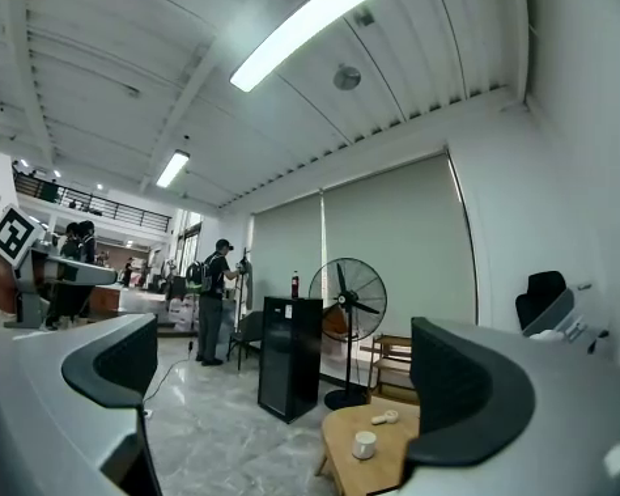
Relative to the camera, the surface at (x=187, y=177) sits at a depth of 9.7 ft.
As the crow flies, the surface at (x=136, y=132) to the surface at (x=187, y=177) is 4.2 ft.
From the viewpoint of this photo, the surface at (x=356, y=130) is 6.9 ft away.
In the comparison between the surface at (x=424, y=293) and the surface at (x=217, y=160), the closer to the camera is the surface at (x=424, y=293).
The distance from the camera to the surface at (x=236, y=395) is 5.4 ft.
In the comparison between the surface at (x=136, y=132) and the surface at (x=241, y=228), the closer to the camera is the surface at (x=136, y=132).
